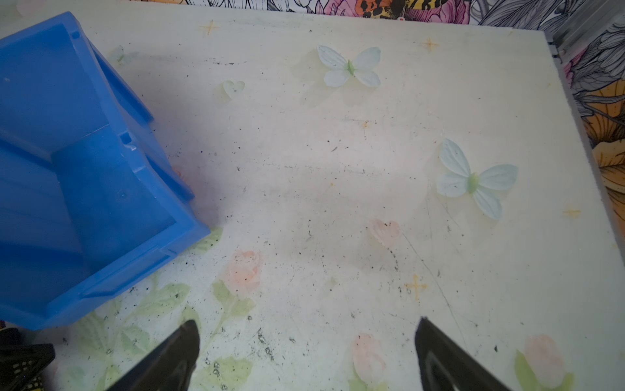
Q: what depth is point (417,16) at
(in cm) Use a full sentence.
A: Measured from the camera, point (417,16) is 40.7 centimeters away.
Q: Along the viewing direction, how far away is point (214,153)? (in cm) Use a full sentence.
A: In this image, the depth of point (214,153) is roughly 30.3 centimeters.
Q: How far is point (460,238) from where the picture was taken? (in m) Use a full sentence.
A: Point (460,238) lies at roughly 0.270 meters from the camera.
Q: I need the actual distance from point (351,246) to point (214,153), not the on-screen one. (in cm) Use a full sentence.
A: Measured in 3D, the distance from point (351,246) to point (214,153) is 21.8 centimeters.
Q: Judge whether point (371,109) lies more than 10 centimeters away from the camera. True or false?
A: True.
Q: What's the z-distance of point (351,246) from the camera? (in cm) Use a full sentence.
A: The distance between the lens and point (351,246) is 26.6 centimeters.
